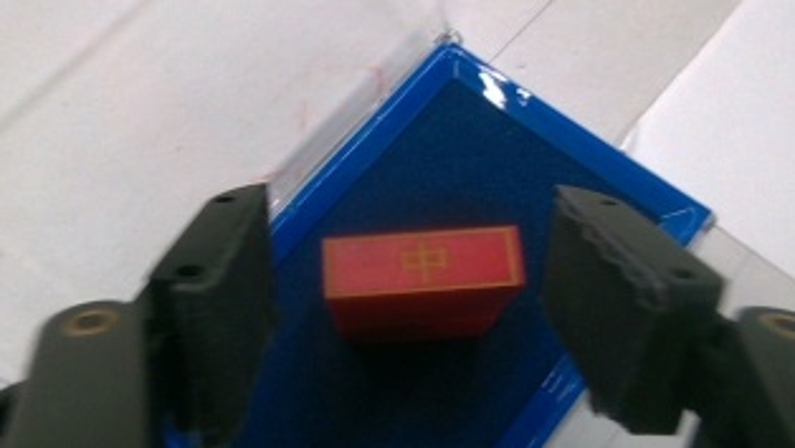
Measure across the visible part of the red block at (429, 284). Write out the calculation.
Actual size: about 3.2 cm
Edges: (325, 290), (523, 279)
Apparent size = sqrt((523 - 325)^2 + (290 - 279)^2) = 198 px
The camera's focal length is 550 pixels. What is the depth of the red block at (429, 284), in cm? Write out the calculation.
Depth = focal length * actual size / apparent size = 550 * 3.2 / 198 = 8.9 cm
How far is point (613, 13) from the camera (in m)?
0.172
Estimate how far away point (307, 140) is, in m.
0.162
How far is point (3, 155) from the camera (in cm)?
16.5
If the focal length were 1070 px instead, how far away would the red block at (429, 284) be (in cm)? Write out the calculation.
Depth = focal length * actual size / apparent size = 1070 * 3.2 / 198 = 17.3 cm
